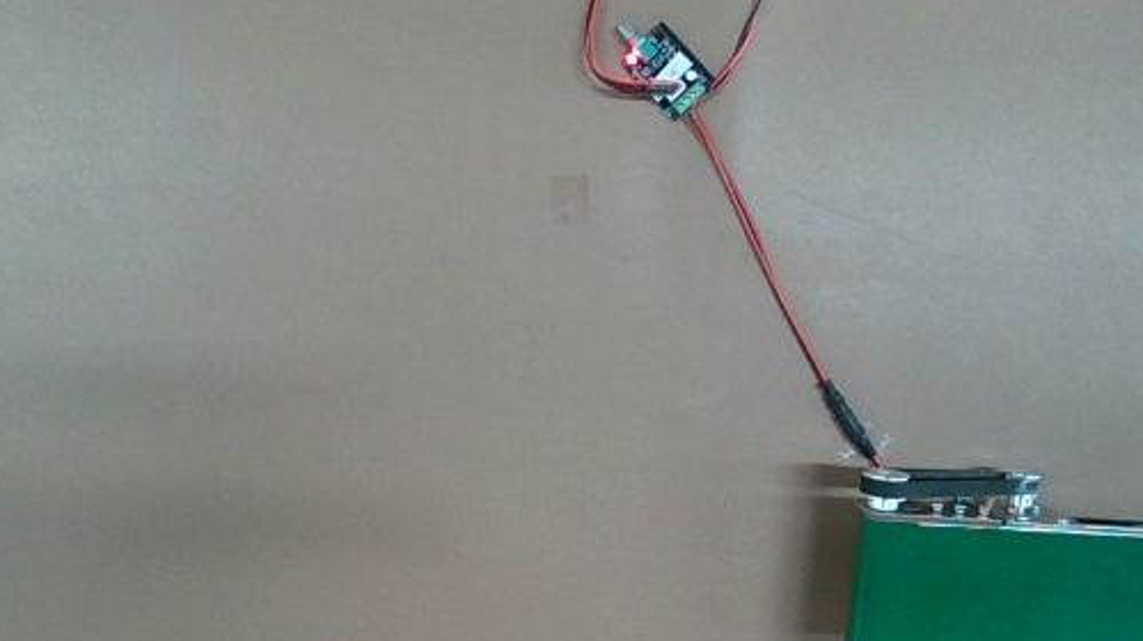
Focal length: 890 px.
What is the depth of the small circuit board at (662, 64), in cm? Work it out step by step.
Physical size ≈ 6.1 cm
Edge pixels: (629, 26), (695, 102)
Apparent size = √((695 - 629)² + (102 - 26)²) = 101 px
Depth = focal length · physical size / apparent size = 890 · 6.1 / 101 = 53.8 cm
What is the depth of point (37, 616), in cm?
58.9
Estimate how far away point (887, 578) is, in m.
0.529
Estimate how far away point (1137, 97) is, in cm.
54.9
